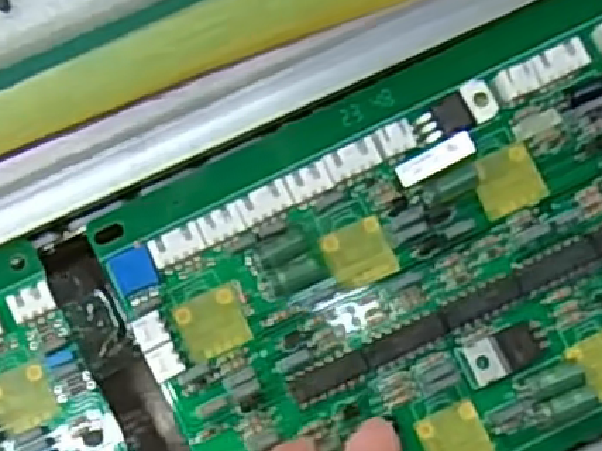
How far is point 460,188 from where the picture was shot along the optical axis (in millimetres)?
220

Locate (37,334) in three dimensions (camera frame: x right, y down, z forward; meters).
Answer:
(-0.063, 0.026, 0.206)

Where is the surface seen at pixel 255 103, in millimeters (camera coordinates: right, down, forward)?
(-11, -29, 218)

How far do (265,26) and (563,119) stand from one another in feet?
0.250

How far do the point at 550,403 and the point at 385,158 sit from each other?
69 mm

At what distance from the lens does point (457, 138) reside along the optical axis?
0.219 metres

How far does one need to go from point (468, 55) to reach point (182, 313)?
9.5 centimetres

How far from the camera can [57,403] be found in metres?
0.205

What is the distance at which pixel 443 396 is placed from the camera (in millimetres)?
215

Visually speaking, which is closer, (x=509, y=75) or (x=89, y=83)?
(x=89, y=83)

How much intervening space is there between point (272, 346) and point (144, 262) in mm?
37

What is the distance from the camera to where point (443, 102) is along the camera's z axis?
8.93 inches

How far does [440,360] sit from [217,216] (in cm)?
6.3

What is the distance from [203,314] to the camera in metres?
0.213

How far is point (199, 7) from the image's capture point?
0.692ft

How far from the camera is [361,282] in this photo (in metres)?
0.219

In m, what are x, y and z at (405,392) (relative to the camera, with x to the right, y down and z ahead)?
(0.025, 0.040, 0.214)

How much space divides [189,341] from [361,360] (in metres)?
0.041

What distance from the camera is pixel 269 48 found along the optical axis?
0.216 m
